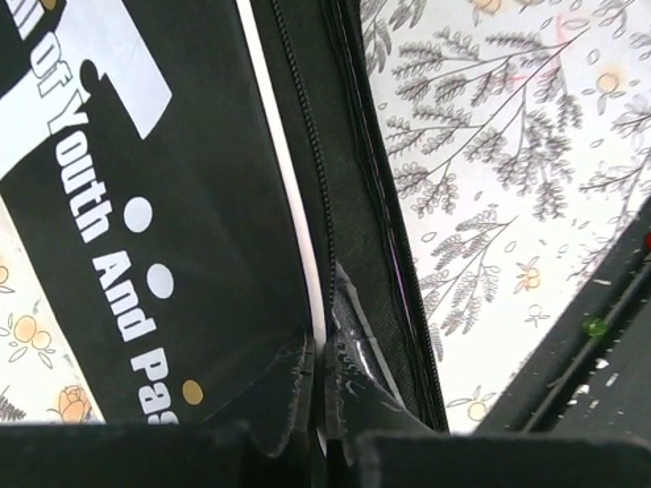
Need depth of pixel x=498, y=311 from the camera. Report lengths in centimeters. 23.0 centimeters
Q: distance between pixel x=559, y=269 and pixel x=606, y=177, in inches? 1.9 inches
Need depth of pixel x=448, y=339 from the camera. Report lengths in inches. 9.1 inches
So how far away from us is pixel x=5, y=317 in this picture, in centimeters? 24.5 centimeters
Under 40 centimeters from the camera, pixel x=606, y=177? Yes
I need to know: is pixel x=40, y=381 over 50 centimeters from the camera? No
